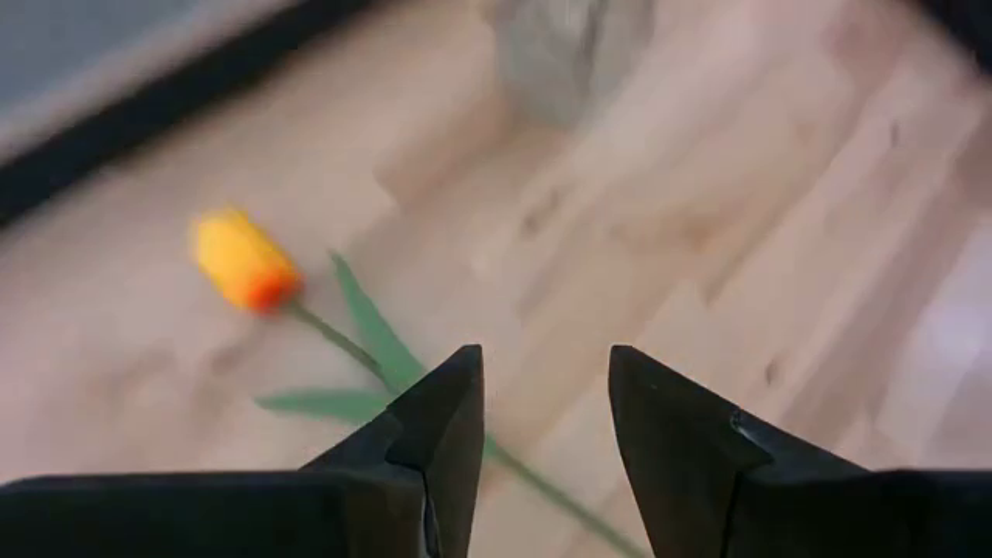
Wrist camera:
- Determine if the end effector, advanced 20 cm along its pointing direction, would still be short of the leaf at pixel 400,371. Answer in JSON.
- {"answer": false}
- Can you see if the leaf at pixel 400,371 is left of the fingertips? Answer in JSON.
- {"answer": true}
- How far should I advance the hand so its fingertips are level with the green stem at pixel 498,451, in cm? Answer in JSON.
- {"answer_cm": 10.1}
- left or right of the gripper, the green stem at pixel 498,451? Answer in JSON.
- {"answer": "left"}
